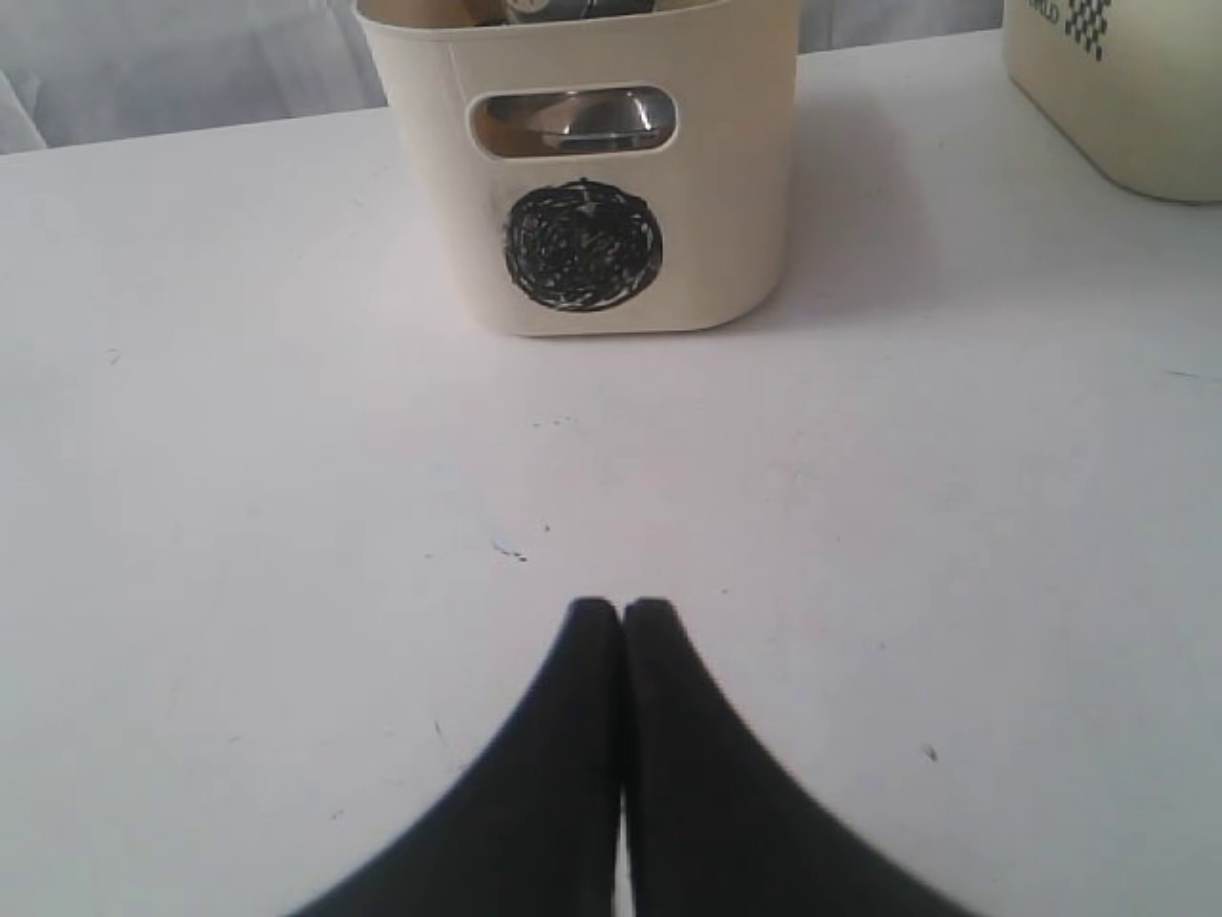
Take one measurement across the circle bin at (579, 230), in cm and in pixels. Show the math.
Actual size ≈ 15.5 cm
Edges: (417, 168), (789, 168)
Apparent size = 789 − 417 = 372 px
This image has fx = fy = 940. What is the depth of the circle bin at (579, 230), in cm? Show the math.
Depth = focal length × actual size / apparent size = 940 × 15.5 / 372 = 39.2 cm
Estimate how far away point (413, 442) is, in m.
0.389
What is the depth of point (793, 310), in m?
0.432
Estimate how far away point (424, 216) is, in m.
0.547
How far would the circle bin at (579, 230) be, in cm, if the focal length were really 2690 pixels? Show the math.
Depth = focal length × actual size / apparent size = 2690 × 15.5 / 372 = 112.1 cm
